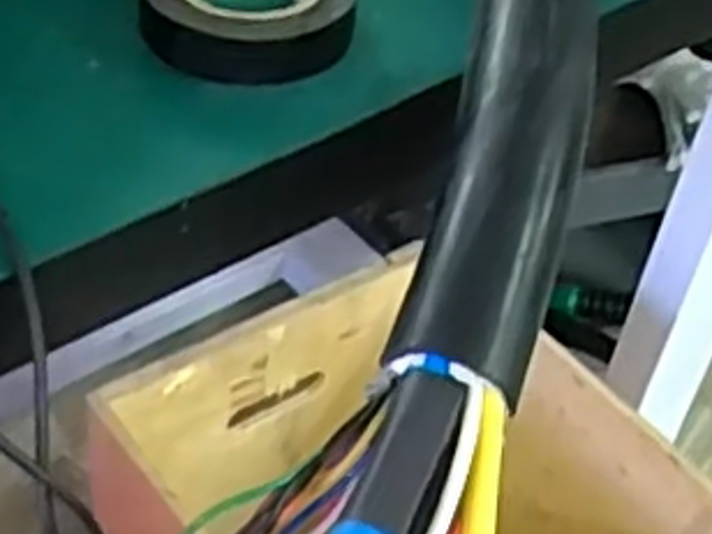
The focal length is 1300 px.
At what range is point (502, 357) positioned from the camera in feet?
1.208

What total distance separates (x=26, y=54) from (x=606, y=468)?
1.795 ft

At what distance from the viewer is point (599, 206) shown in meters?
1.382

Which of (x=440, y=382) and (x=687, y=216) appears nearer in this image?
(x=440, y=382)

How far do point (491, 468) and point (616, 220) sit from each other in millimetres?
1052

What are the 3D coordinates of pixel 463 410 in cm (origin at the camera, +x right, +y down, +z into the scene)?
(2.9, 3.9, 35.4)

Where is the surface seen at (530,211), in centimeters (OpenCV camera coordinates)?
(5.0, -1.6, 38.5)

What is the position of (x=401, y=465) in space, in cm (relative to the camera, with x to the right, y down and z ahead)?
(1.2, 5.3, 34.5)

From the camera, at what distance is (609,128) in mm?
1388

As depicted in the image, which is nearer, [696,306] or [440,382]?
[440,382]

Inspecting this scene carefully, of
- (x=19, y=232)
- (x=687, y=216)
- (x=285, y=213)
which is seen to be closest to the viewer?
(x=19, y=232)

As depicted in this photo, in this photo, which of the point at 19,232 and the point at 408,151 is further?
the point at 408,151

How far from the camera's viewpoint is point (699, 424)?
1532 mm

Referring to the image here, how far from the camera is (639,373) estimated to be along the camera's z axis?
3.192ft

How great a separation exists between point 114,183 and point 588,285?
3.540 ft

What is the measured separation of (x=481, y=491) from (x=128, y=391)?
1.588 feet

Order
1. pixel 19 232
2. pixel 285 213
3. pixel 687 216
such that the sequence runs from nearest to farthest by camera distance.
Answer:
pixel 19 232, pixel 285 213, pixel 687 216

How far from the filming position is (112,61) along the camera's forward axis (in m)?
0.424

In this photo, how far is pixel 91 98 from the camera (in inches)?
16.09

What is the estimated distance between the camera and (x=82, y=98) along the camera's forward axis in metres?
0.407

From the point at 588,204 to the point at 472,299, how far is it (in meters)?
1.039

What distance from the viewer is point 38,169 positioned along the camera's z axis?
37.7 centimetres

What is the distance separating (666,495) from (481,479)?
1.641ft
